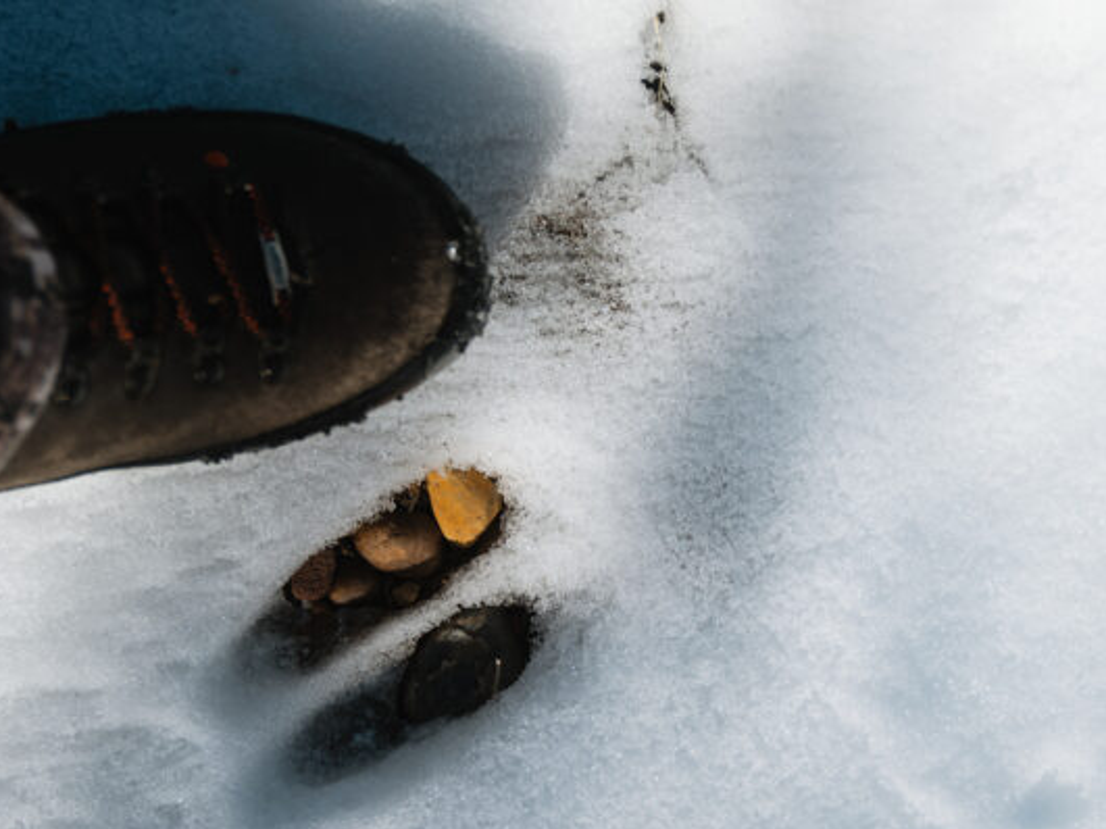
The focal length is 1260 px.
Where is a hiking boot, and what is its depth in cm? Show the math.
Position in the image: (230, 282)
Edge pixels: (63, 286), (484, 273)
Size in the image = sqrt((484 - 63)**2 + (286 - 273)**2) = 421 px
Physical size ~ 17.5 cm
Distance from the camera = focal length * physical size / size in the image = 1260 * 17.5 / 421 = 52.4 cm
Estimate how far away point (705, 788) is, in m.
0.60
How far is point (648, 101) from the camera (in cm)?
59.2
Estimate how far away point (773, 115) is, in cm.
59.4
